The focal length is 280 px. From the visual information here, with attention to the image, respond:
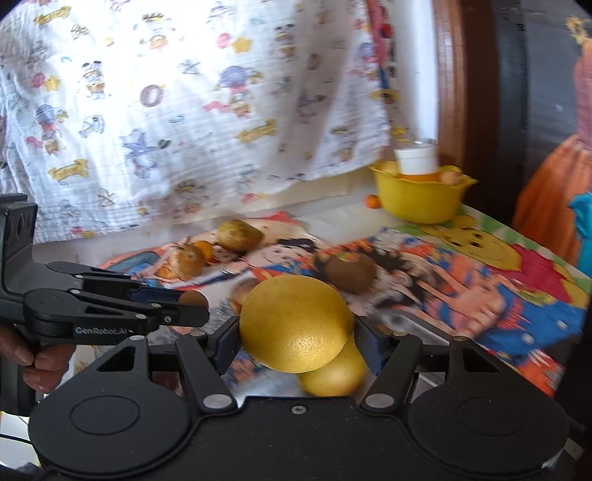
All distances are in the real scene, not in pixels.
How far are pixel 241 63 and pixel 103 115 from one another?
22.0 centimetres

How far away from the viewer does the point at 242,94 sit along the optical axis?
0.36 m

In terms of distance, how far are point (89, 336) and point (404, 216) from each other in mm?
522

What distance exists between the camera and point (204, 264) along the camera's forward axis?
39.3 centimetres

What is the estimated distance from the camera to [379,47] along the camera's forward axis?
0.47 m

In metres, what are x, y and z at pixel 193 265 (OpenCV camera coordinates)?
(-0.151, 0.015, 0.374)

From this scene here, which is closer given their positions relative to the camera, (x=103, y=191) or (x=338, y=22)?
(x=103, y=191)

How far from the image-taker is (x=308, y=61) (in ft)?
1.33

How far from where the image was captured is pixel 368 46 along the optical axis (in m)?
0.43

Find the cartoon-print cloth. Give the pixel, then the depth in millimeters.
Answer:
(481, 292), 299 millimeters

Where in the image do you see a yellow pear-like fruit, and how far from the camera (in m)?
(335, 374), 0.195 m

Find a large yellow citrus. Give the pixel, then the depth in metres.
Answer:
(293,323), 0.116 metres

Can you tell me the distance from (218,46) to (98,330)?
398 mm

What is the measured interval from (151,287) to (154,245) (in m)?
0.27

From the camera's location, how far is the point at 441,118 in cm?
53.9

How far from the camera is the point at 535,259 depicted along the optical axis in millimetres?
373

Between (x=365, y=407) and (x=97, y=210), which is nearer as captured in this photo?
(x=365, y=407)

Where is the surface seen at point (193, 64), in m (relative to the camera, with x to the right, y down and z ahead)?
(-0.153, -0.277, 0.309)

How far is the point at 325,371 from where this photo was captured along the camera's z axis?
196 millimetres
